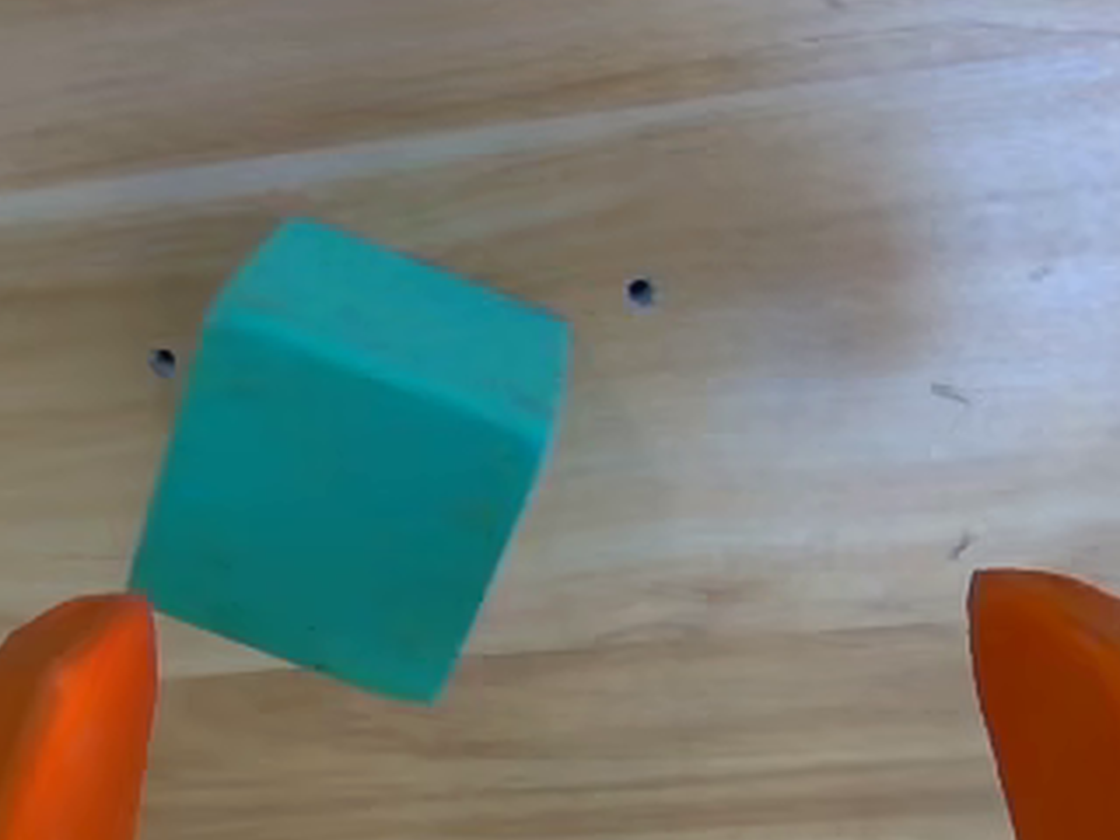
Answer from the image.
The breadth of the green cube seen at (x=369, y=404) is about 3.9 centimeters.
